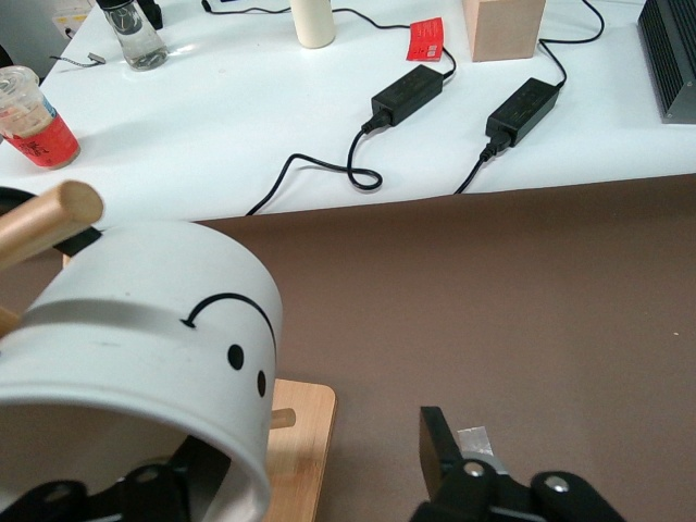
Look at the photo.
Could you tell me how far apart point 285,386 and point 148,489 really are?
294 mm
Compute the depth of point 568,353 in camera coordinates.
387 mm
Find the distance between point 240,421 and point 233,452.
9 mm
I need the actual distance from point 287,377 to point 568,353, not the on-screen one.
264 mm
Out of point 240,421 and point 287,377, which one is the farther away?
point 287,377
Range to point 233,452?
111 mm
